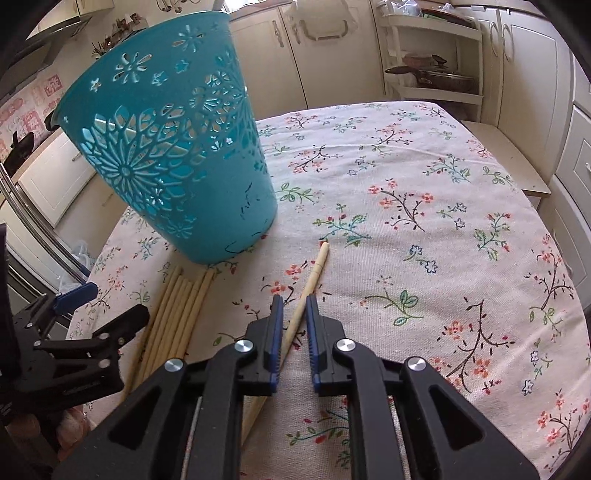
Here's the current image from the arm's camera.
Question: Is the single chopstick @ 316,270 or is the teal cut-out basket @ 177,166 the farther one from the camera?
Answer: the single chopstick

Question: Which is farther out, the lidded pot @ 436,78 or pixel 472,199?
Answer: the lidded pot @ 436,78

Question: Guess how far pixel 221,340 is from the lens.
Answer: 14cm

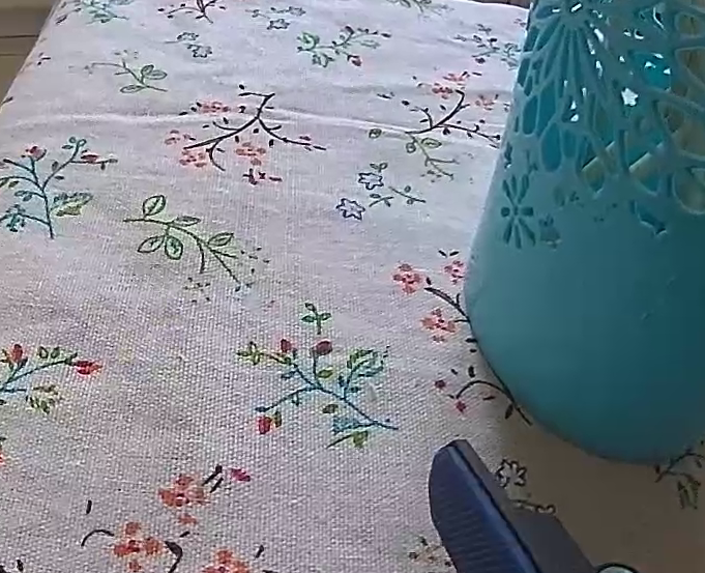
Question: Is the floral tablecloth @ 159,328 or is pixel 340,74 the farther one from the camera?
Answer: pixel 340,74

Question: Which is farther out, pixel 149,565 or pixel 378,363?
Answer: pixel 378,363

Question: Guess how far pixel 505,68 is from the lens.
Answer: 29cm

